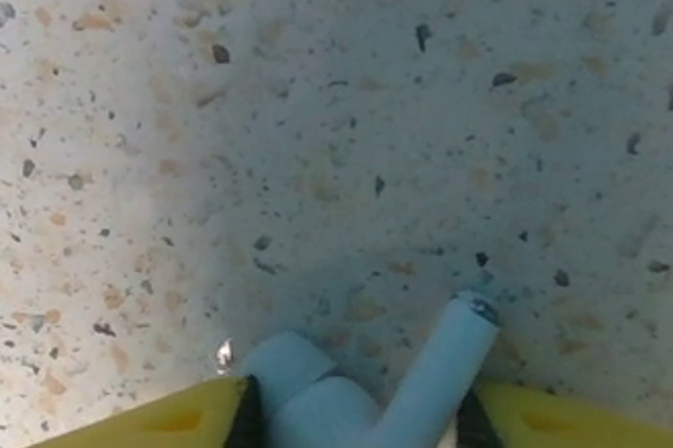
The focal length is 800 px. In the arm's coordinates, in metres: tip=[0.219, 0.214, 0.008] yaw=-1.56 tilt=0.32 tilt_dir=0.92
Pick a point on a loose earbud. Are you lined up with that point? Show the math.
Loose earbud: pixel (344, 438)
Spot straight below the gripper: (362, 420)
Error right in the image ≈ 0.000 m
Error up in the image ≈ 0.003 m
Image right, in the arm's axes = (cos(yaw), sin(yaw)) = (cos(-1.56), sin(-1.56)) = (0.011, -1.000)
Image up, in the arm's axes = (-sin(yaw), cos(yaw)) = (1.000, 0.011)
Move = error right × image right + error up × image up = 0.000 × (0.011, -1.000) + 0.003 × (1.000, 0.011) = (0.003, 0.000) m
Goal = tip + move = (0.219, 0.214) + (0.003, 0.000) = (0.222, 0.214) m
Distance to move = √(0.003² + 0.000²) = 0.003 m
Lined up (within 0.02 m)? 0.003 < 0.02, so yes
